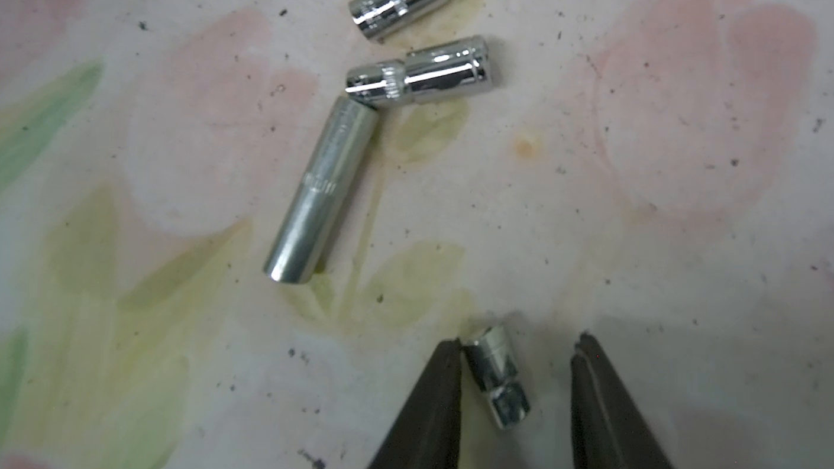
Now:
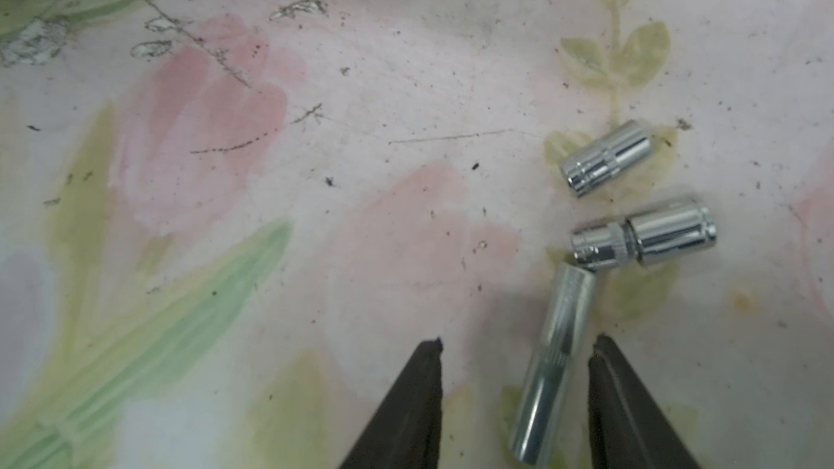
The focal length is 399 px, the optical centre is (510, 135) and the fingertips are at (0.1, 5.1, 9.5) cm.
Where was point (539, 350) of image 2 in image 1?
[307, 179]
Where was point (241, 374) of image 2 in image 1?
[43, 203]
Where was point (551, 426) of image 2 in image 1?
[316, 251]
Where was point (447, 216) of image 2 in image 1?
[250, 60]
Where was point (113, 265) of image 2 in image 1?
out of view
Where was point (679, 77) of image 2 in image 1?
out of view
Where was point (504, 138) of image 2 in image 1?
out of view
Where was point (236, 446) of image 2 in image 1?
[32, 268]
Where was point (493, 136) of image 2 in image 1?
out of view
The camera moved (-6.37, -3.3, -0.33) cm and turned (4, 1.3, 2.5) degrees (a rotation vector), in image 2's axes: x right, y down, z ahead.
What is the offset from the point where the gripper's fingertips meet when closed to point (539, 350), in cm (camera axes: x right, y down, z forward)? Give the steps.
In image 1: (307, 179)
Lens distortion: small
Without the rotation = (307, 179) rotated by (-4, -1.3, -2.5) degrees = (296, 217)
Disparity in x = 296 − 539 = -243 px
Pixels from centre = 296 − 510 = -214 px
Depth = (focal length × move right − pixels from centre × move ahead) / disparity = (399 × (-6.37) − (-214) × (-0.33)) / (-243) = (-2541.63 − 70.62) / (-243) = -2612.25 / (-243) = 10.8 cm
Right of the camera ≈ 0.8 cm
Down from the camera ≈ 5.5 cm
From the fingertips = (right, down, depth) − fingertips = (0.8, 5.5, 10.8) − (0.1, 5.1, 9.5) = (0.7, 0.4, 1.3) cm
Between the fingers? maybe
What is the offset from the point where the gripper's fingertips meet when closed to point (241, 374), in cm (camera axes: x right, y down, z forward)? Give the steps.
In image 1: (43, 203)
Lens distortion: small
Without the rotation = (43, 203) rotated by (-4, -1.3, -2.5) degrees = (17, 256)
Disparity in x = 17 − 241 = -224 px
Pixels from centre = 17 − 510 = -493 px
Depth = (focal length × move right − pixels from centre × move ahead) / disparity = (399 × (-6.37) − (-493) × (-0.33)) / (-224) = (-2541.63 − 162.69) / (-224) = -2704.32 / (-224) = 12.1 cm
Right of the camera ≈ -8.2 cm
Down from the camera ≈ 6.8 cm
From the fingertips = (right, down, depth) − fingertips = (-8.2, 6.8, 12.1) − (0.1, 5.1, 9.5) = (-8.3, 1.7, 2.6) cm
Between the fingers? no
